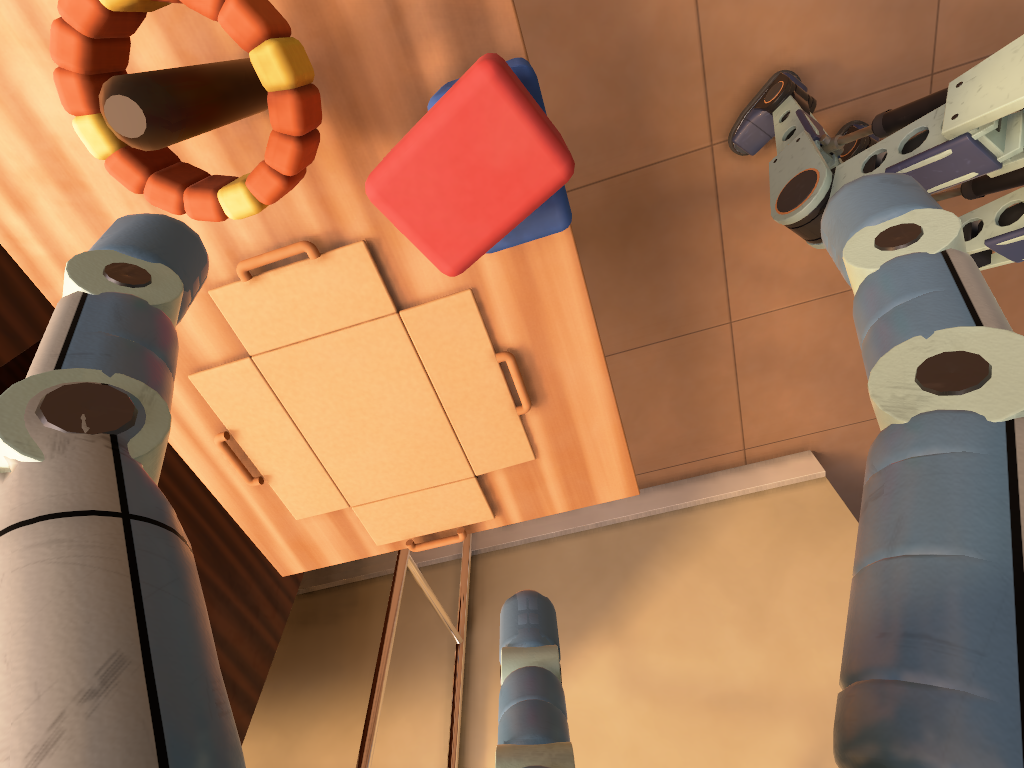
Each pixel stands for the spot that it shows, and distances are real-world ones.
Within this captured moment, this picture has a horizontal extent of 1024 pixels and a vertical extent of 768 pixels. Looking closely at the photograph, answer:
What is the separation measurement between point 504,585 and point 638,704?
47.5 cm

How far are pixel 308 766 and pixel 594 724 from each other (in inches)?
26.83

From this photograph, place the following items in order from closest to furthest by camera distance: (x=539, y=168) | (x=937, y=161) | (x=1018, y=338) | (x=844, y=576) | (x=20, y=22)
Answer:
(x=1018, y=338) → (x=539, y=168) → (x=20, y=22) → (x=937, y=161) → (x=844, y=576)

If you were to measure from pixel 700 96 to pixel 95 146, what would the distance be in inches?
42.24

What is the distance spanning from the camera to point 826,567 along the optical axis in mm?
1294

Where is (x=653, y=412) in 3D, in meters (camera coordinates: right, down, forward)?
(0.381, 0.077, 1.485)

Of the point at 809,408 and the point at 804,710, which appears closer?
the point at 804,710

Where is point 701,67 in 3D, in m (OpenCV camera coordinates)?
(0.359, -0.599, 1.043)

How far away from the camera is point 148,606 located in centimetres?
5.4

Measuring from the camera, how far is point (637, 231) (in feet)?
3.982

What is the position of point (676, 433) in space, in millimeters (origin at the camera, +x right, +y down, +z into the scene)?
(455, 137, 1526)

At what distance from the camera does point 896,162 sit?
2.230ft

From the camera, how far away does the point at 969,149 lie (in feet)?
1.997

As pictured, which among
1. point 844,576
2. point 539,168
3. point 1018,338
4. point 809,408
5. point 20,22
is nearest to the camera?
point 1018,338

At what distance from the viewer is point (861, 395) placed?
1464 millimetres

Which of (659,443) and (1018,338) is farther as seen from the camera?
(659,443)

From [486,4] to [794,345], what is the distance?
1281 mm

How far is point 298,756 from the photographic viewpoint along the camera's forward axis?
4.309ft

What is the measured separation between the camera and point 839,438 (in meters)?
1.543

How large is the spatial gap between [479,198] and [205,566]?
1034 millimetres

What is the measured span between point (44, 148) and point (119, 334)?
1.344ft

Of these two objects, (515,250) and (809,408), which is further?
(809,408)

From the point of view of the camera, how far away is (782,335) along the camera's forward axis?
4.466 ft
